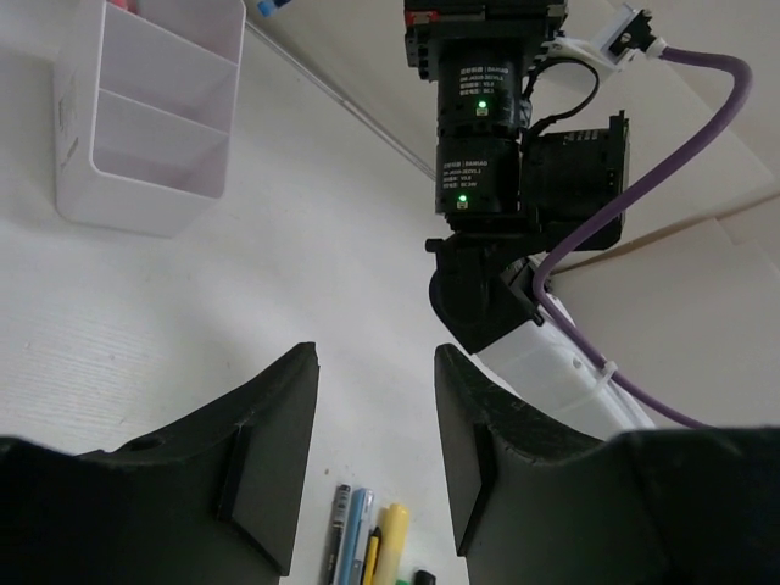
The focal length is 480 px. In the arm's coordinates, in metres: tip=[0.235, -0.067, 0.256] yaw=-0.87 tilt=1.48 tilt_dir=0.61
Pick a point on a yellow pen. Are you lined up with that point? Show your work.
Yellow pen: at (396, 521)
Spot straight below the gripper: (97, 472)
Error right in the image: about 0.263 m
Error up in the image: about -0.007 m
Image right, in the arm's axes = (cos(yaw), sin(yaw)) = (cos(-0.87), sin(-0.87)) = (0.645, -0.764)
Image up, in the arm's axes = (-sin(yaw), cos(yaw)) = (0.764, 0.645)
Move = error right * image right + error up * image up = 0.263 * (0.645, -0.764) + (-0.007) * (0.764, 0.645) = (0.164, -0.205) m
Goal = tip + move = (0.235, -0.067) + (0.164, -0.205) = (0.399, -0.272) m
Distance to move = sqrt(0.164^2 + (-0.205)^2) = 0.263 m
Lined up (within 0.02 m)? 0.263 >= 0.02, so no
